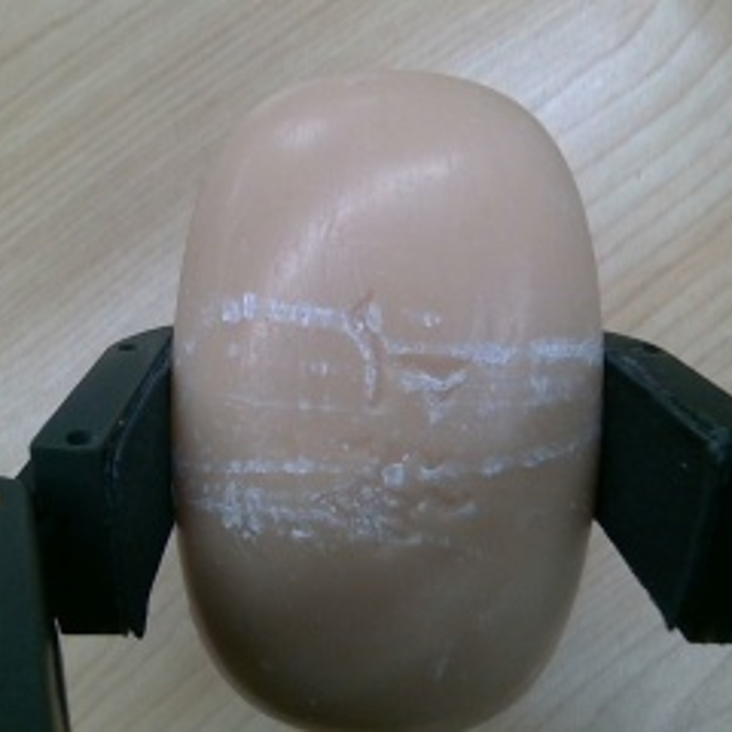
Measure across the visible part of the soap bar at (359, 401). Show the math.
Actual size ≈ 4.9 cm
Endpoints: (175, 401), (599, 401)
Size in the image = 599 - 175 = 424 px
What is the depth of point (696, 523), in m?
0.066
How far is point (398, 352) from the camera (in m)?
0.069
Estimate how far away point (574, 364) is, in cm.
7.3
